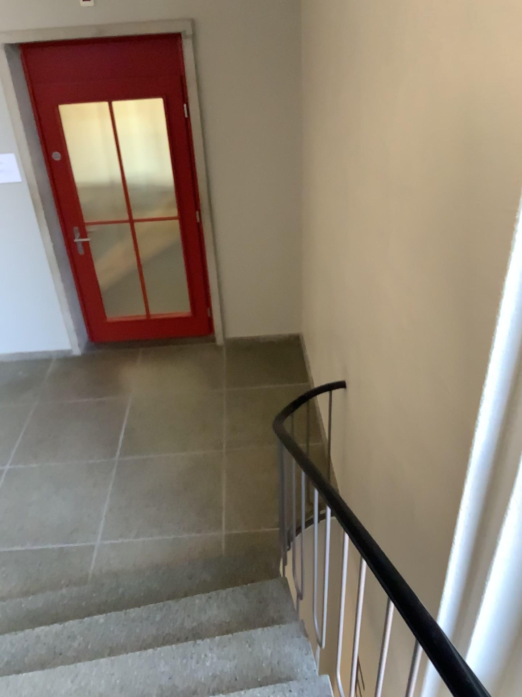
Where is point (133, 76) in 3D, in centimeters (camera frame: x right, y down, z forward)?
(-87, -183, 403)

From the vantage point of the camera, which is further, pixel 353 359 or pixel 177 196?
pixel 177 196

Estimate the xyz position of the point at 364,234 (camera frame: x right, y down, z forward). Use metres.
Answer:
(0.42, -0.43, 2.36)

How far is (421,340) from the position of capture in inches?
66.4

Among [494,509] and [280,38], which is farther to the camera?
[280,38]

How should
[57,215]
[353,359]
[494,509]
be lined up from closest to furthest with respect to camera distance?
[494,509] → [353,359] → [57,215]

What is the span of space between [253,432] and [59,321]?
1.91 metres

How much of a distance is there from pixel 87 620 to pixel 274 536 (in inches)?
41.3

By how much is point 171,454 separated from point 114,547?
0.79 meters

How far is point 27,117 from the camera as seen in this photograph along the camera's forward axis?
13.4 ft

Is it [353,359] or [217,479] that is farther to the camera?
[217,479]

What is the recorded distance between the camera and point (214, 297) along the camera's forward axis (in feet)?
15.8

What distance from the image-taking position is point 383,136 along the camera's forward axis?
1.94 meters

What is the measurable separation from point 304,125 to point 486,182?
290 centimetres

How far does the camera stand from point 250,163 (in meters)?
4.25

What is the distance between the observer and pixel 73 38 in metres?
3.81

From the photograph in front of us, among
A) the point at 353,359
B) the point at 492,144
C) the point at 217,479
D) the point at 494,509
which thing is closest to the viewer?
the point at 492,144

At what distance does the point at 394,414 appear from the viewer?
6.79 ft

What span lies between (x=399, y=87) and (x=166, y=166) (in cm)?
302

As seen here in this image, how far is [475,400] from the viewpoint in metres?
1.28

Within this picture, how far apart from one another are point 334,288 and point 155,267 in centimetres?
209

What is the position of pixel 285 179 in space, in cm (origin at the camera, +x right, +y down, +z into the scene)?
(19, -120, 437)

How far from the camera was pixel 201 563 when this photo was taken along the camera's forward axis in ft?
10.2
